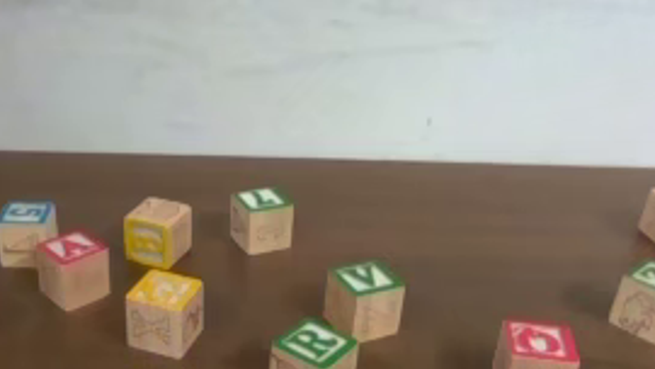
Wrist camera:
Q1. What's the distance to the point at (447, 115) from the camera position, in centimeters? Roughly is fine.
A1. 63cm

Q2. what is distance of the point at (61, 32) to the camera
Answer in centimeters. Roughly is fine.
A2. 58cm

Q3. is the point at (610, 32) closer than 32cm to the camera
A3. No

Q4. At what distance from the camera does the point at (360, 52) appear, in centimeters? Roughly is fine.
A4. 60cm

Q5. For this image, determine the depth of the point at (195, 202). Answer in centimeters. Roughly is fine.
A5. 55cm

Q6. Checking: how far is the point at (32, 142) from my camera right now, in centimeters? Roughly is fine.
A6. 61cm

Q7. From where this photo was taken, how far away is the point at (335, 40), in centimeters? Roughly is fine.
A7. 60cm

